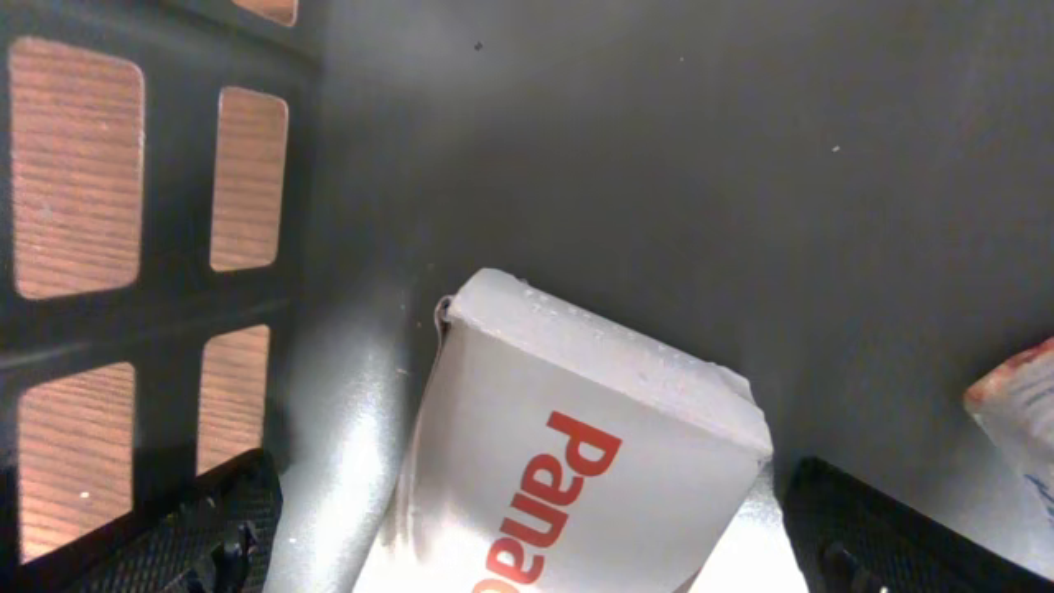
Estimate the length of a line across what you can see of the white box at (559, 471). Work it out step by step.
Physical size ≈ 4.8 cm
Endpoints: (416, 428), (727, 522)
Size in pixels = √((727 − 416)² + (522 − 428)²) = 325 px
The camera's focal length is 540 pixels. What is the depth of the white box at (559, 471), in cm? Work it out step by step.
Distance = focal length × physical size / size in pixels = 540 × 4.8 / 325 = 8.0 cm
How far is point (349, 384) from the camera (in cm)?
10.7
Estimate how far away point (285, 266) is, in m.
0.097
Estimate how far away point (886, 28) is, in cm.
7.9
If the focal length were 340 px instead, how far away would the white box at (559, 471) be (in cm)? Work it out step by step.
Distance = focal length × physical size / size in pixels = 340 × 4.8 / 325 = 5.0 cm
